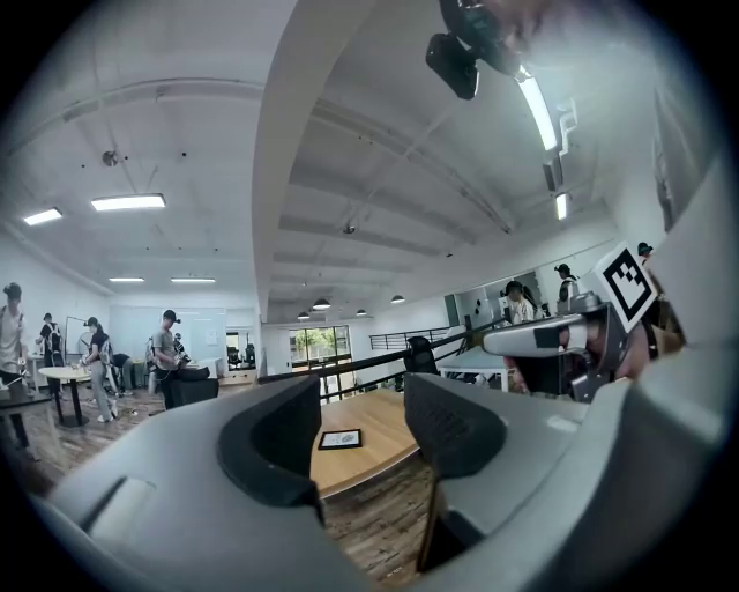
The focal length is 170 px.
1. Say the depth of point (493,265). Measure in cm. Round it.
about 520 cm
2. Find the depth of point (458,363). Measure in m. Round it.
about 1.82 m
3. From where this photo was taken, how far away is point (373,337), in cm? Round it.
about 890 cm
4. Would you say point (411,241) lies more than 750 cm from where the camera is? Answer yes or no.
no
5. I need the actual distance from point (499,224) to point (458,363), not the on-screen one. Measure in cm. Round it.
about 426 cm
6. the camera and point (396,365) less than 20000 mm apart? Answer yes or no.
yes
